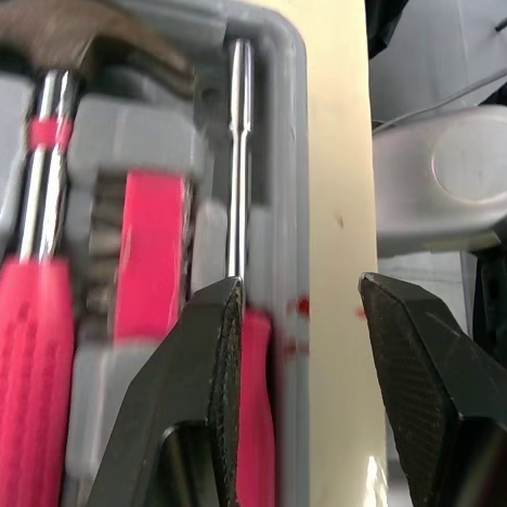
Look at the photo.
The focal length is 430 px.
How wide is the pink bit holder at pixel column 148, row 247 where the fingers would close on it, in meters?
0.016 m

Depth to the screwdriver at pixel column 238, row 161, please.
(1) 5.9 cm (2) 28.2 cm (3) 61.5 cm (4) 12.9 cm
(4)

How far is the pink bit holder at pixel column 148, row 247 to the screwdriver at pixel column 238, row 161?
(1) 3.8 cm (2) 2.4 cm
(1)

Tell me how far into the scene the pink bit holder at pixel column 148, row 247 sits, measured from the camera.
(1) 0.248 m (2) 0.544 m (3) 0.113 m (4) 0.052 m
(3)

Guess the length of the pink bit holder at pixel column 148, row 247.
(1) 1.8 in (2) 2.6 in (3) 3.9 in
(1)

